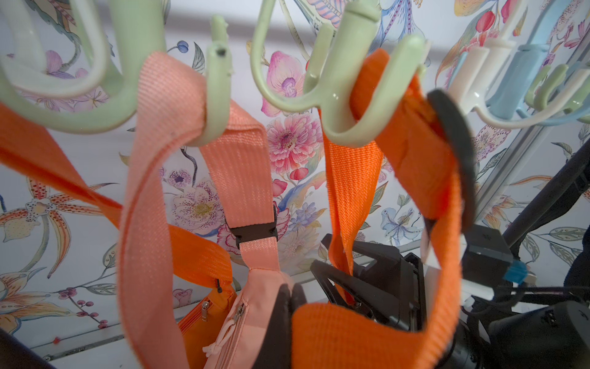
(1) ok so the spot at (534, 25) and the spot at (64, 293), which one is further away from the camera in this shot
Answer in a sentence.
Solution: I'd go with the spot at (534, 25).
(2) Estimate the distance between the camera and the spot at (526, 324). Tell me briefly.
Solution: Somewhere near 16.2 cm.
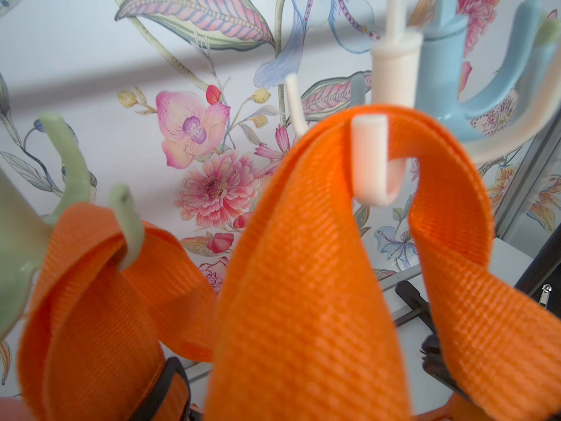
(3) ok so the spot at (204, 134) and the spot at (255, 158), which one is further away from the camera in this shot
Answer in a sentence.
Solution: I'd go with the spot at (255, 158).
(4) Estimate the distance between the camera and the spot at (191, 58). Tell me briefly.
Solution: Somewhere near 23.4 cm.
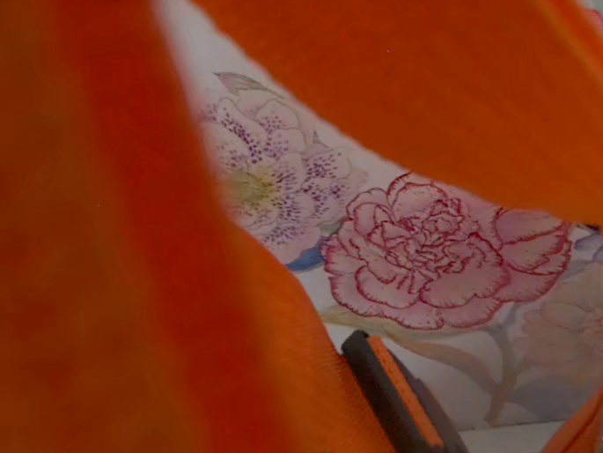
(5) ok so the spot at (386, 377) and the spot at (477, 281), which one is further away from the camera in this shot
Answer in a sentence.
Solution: I'd go with the spot at (477, 281).
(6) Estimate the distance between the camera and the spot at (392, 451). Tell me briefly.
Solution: Somewhere near 17.1 cm.
